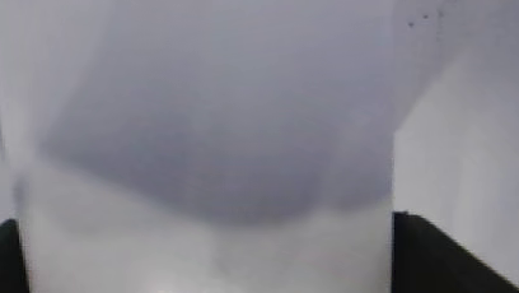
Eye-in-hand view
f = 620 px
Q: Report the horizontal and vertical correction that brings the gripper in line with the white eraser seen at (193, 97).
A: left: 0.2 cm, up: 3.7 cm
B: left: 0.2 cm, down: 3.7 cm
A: A
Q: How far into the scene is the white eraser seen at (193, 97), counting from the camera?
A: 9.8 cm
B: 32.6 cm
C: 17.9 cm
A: A
